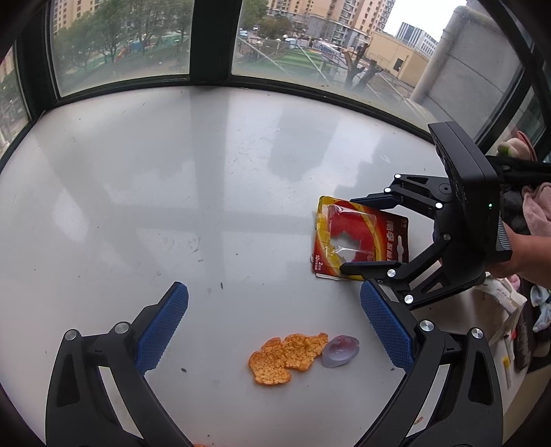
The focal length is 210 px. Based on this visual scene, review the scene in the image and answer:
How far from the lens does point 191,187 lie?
0.201 metres

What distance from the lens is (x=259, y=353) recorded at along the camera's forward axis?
0.436 ft

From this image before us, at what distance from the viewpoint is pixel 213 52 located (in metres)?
0.272

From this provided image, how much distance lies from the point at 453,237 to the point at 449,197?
0.161ft

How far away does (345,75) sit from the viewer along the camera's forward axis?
1.092ft

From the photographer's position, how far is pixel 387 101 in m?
0.372

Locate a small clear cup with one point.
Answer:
[339,351]

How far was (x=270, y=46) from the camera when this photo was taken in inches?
11.19

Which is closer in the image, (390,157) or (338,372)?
(338,372)

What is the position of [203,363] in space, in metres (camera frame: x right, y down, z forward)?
(-0.051, 0.102, 0.124)

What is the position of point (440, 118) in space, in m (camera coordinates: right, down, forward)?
(0.448, -0.283, 0.379)

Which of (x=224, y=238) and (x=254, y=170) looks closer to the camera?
(x=224, y=238)

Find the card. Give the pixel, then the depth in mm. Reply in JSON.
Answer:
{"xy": [358, 237], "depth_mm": 200}

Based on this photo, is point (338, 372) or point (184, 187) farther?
point (184, 187)

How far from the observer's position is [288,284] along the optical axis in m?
0.171

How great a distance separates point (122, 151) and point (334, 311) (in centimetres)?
30.3

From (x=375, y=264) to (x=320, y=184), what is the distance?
117 mm

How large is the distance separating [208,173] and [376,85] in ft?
1.314

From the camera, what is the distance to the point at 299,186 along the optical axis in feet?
0.755
